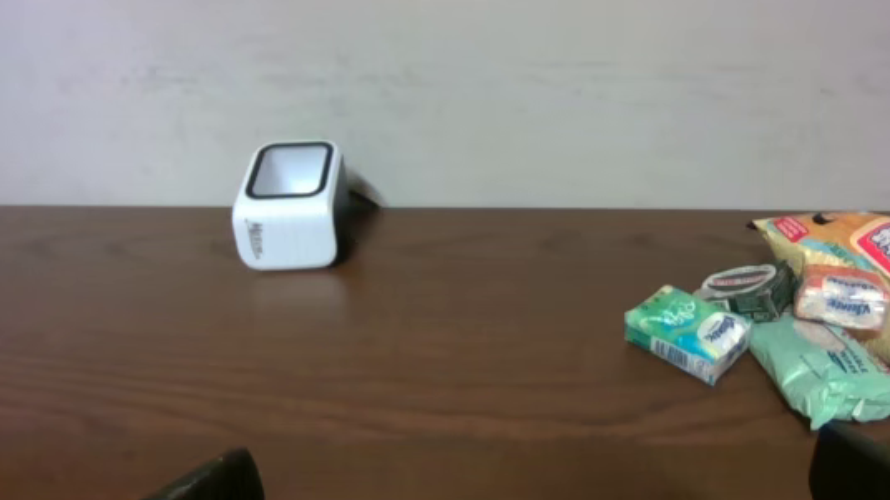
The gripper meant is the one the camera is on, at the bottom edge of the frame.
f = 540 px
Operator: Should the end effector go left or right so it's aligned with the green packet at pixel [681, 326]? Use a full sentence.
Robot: To bring the tool in line with the green packet at pixel [681, 326], nudge it right.
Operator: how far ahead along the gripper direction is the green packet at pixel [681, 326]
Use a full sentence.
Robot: In the gripper's forward direction, the gap from the tips to the green packet at pixel [681, 326] measures 259 millimetres.
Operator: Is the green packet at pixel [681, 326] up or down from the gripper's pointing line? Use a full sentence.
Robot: To aim directly at the green packet at pixel [681, 326], the end effector must shift, in its own frame, down.
